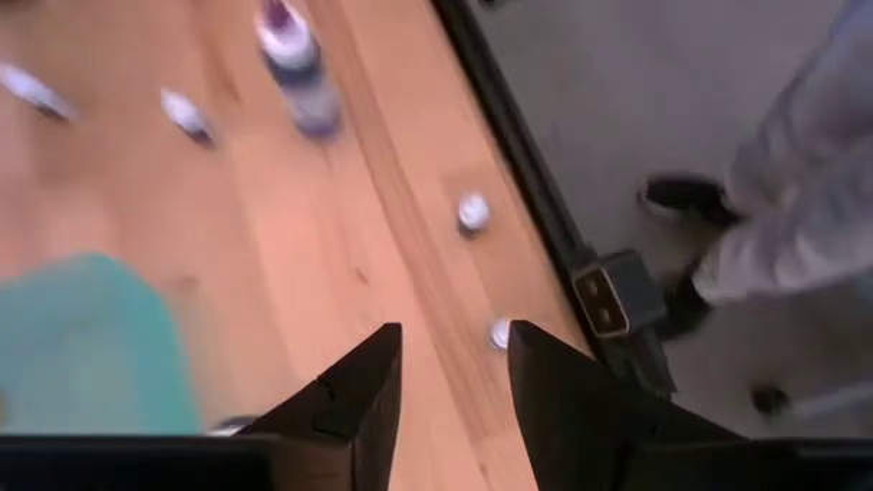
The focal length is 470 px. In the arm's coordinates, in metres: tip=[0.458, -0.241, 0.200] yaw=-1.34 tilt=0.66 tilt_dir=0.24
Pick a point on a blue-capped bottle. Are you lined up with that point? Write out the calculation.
Blue-capped bottle: at (290, 49)
Going straight down, the gripper lands at: (438, 388)
Offset right in the picture ≈ -0.085 m
Offset up in the picture ≈ 0.184 m
Picture right, in the arm's axes = (cos(yaw), sin(yaw)) = (cos(-1.34), sin(-1.34)) = (0.229, -0.973)
Picture up, in the arm's axes = (-sin(yaw), cos(yaw)) = (0.973, 0.229)
Move = offset right · picture right + offset up · picture up = -0.085 · (0.229, -0.973) + 0.184 · (0.973, 0.229) = (0.160, 0.125) m
Goal = tip + move = (0.458, -0.241) + (0.160, 0.125) = (0.618, -0.116) m
Distance to move = √(0.160² + 0.125²) = 0.203 m
Lined up (within 0.02 m)? 0.203 ≥ 0.02, so no
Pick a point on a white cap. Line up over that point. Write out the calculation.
White cap: at (473, 206)
Going straight down, the gripper lands at: (438, 388)
Offset right in the picture ≈ 0.023 m
Offset up in the picture ≈ 0.111 m
Picture right, in the arm's axes = (cos(yaw), sin(yaw)) = (cos(-1.34), sin(-1.34)) = (0.229, -0.973)
Picture up, in the arm's axes = (-sin(yaw), cos(yaw)) = (0.973, 0.229)
Move = offset right · picture right + offset up · picture up = 0.023 · (0.229, -0.973) + 0.111 · (0.973, 0.229) = (0.113, 0.003) m
Goal = tip + move = (0.458, -0.241) + (0.113, 0.003) = (0.571, -0.238) m
Distance to move = √(0.113² + 0.003²) = 0.113 m
Lined up before the move (within 0.02 m)? 0.113 ≥ 0.02, so no
